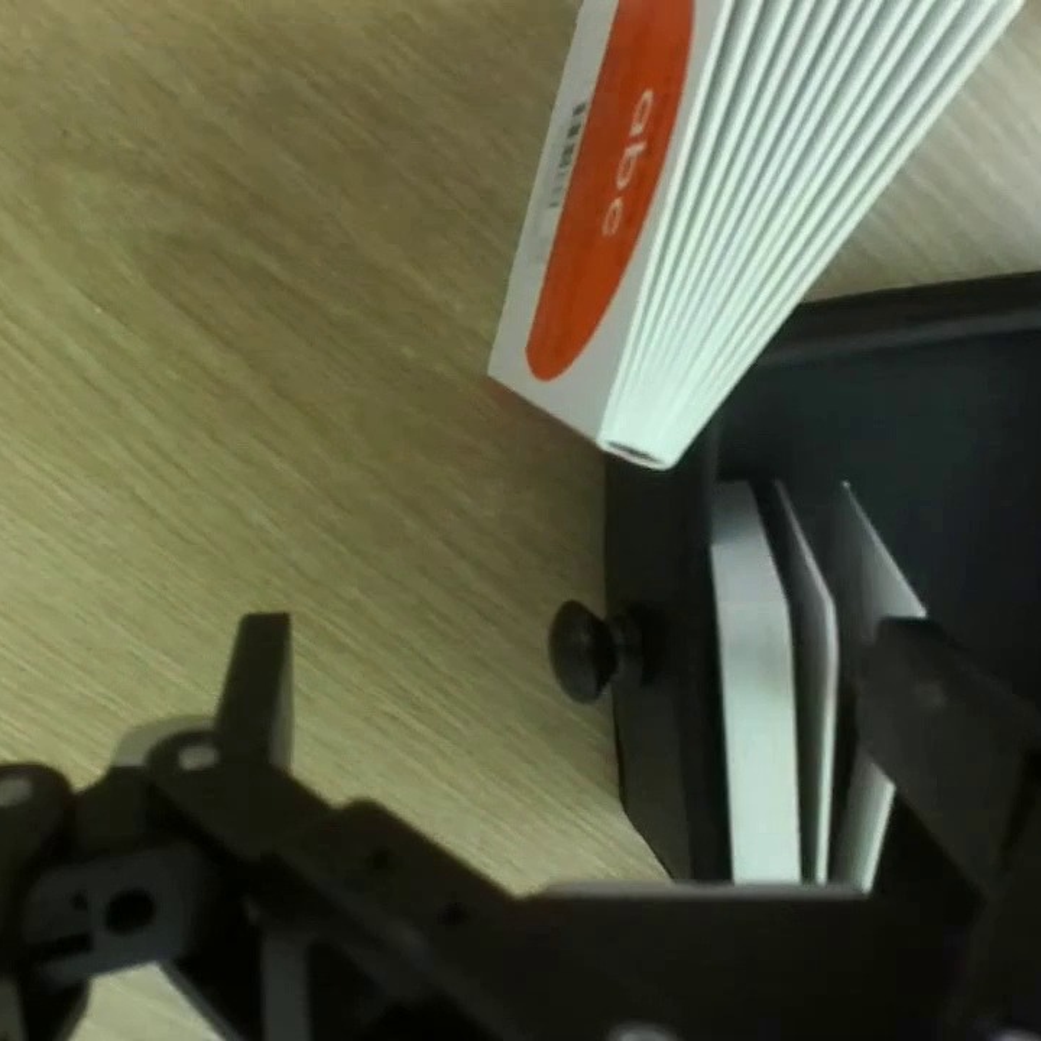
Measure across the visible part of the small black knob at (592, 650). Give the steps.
Real size ~ 2.1 cm
Edges: (592, 612), (592, 701)
Size in pixels = 701 - 612 = 89 px
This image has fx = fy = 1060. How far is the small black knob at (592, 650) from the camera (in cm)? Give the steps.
Distance from the camera = focal length * real size / size in pixels = 1060 * 2.1 / 89 = 25.0 cm
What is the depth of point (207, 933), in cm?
11.7
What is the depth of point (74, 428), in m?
0.256
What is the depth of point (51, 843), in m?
0.101
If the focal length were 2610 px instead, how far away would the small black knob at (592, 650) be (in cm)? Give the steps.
Distance from the camera = focal length * real size / size in pixels = 2610 * 2.1 / 89 = 61.6 cm
